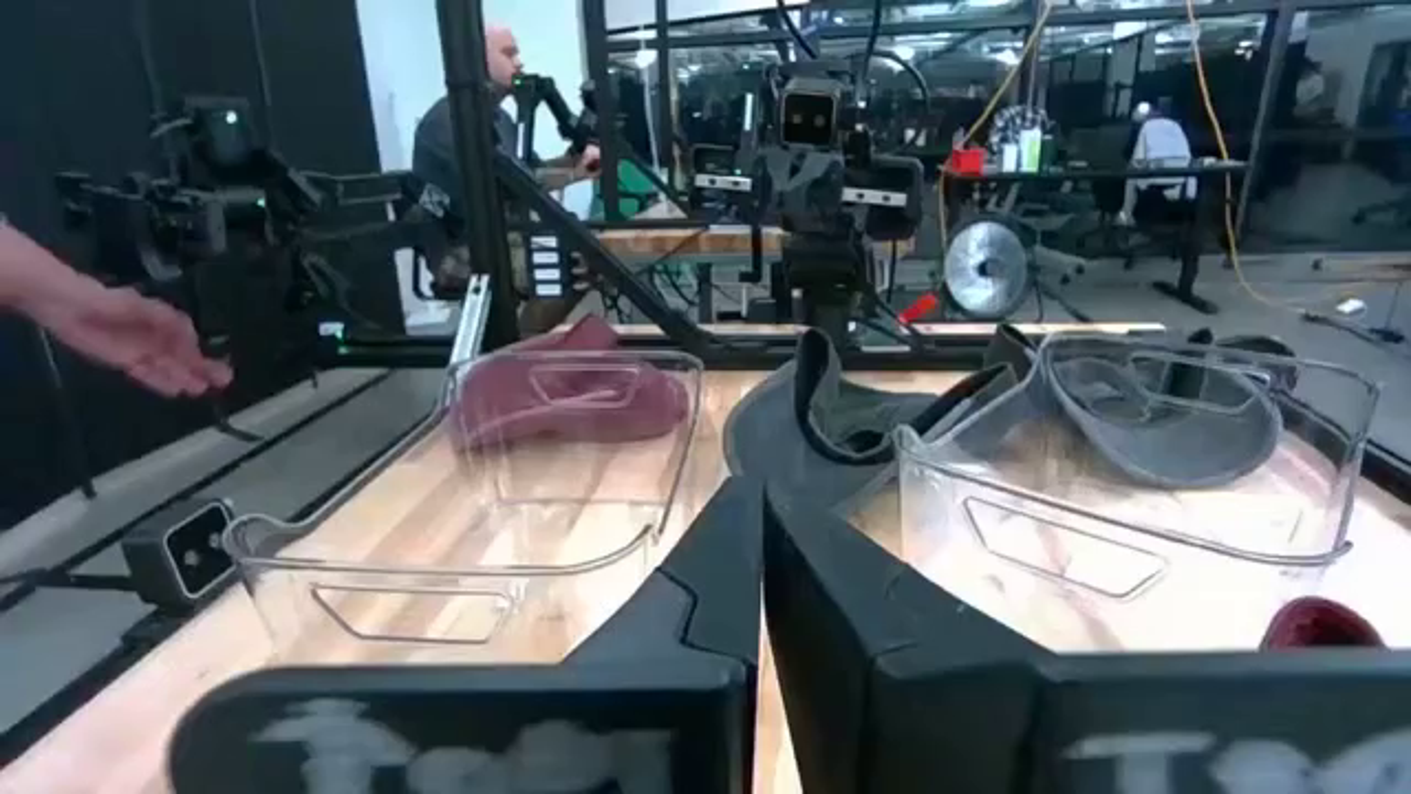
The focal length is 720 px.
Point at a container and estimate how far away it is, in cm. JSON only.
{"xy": [1129, 541], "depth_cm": 43.4}
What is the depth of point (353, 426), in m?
2.968
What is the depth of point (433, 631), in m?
0.381
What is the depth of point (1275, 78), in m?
3.812
